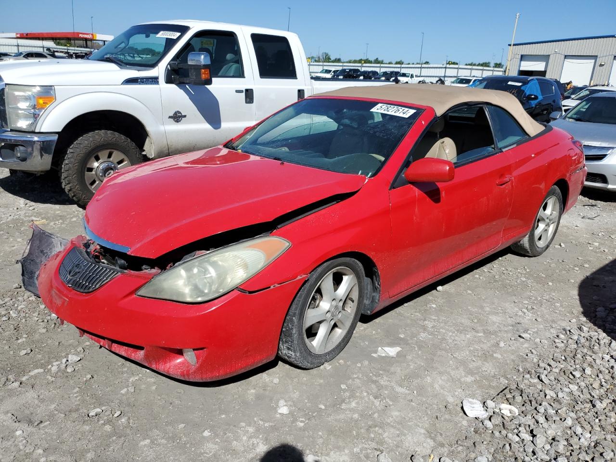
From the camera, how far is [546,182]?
4473 millimetres

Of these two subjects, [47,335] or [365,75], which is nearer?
[47,335]

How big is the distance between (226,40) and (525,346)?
203 inches

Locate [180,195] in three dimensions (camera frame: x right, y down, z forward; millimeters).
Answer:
(-729, -205, 2842)

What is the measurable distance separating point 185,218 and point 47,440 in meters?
1.23

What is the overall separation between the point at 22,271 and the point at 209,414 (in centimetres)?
178

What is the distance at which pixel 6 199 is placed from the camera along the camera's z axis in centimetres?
605

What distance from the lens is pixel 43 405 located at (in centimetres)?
256

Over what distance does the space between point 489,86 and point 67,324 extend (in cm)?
1229

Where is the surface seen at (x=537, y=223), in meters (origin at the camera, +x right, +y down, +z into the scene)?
(2.21, -0.07, 4.79)

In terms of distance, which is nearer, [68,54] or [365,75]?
[68,54]

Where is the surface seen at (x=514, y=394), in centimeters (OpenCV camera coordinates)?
(119, 94, 286)

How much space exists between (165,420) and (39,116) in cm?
403

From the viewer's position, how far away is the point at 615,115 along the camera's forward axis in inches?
337

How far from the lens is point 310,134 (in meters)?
3.85

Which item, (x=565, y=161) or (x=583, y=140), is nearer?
(x=565, y=161)

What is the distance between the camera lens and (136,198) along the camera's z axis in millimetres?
2873

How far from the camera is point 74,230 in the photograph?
5137 millimetres

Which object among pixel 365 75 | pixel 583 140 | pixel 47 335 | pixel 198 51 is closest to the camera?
pixel 47 335

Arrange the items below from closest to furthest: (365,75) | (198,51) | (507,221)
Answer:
(507,221) → (198,51) → (365,75)

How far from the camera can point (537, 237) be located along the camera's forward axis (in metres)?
4.84

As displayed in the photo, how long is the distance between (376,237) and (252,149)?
1.38 meters

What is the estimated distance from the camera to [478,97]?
4078 millimetres
